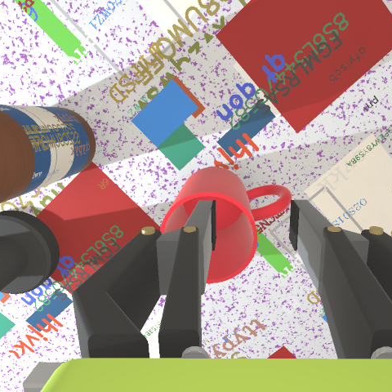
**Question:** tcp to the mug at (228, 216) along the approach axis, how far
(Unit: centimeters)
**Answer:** About 16.0 cm.

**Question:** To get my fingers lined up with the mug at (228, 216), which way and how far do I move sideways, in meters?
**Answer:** 0.016 m to the left, roughly.

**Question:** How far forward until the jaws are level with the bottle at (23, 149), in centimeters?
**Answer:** Close to 4.8 cm.

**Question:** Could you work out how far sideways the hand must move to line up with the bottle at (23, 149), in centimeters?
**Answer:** Something like 14.7 cm to the left.

